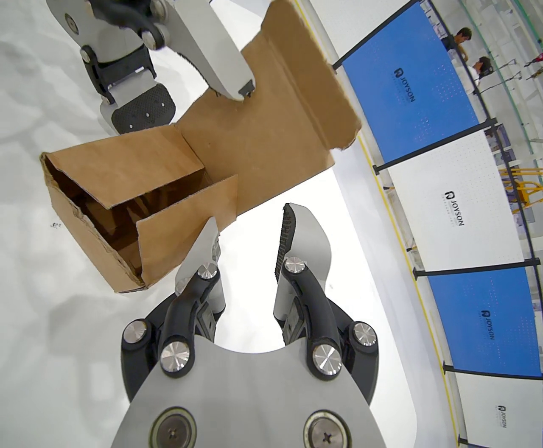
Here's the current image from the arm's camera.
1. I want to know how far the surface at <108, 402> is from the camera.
14.7cm.
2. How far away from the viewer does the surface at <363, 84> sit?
223.2cm.
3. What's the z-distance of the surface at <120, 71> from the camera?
15.0cm.
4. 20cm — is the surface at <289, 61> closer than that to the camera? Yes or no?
Yes.
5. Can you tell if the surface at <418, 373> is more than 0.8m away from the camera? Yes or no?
Yes.
